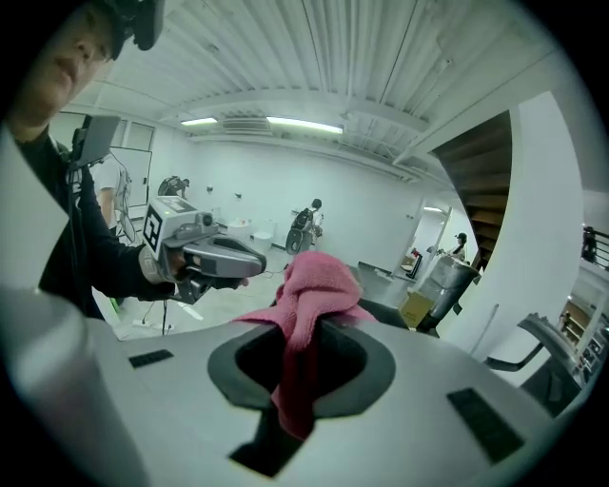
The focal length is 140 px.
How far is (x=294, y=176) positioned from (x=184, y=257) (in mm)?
3518

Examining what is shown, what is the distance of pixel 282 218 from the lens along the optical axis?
3.618m

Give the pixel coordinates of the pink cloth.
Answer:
[314, 279]

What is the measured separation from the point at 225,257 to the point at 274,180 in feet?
11.990

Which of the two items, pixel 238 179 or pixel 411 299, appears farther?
pixel 238 179

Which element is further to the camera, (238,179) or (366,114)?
(238,179)

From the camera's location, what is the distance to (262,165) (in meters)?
3.381

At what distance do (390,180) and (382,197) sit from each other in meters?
0.458

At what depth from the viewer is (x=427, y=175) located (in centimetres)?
213.4

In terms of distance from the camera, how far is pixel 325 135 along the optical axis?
2721 mm

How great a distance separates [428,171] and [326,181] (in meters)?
2.152

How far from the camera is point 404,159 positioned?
204.3 centimetres

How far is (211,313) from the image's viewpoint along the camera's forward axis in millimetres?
1467

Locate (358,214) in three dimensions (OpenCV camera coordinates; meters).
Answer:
(1.301, -0.616, 3.230)

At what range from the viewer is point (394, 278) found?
3329 millimetres

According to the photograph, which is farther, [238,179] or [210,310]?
[238,179]

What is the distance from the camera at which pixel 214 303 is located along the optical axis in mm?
1613

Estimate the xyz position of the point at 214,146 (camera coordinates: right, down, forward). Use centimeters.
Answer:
(-264.8, -282.0, 348.3)
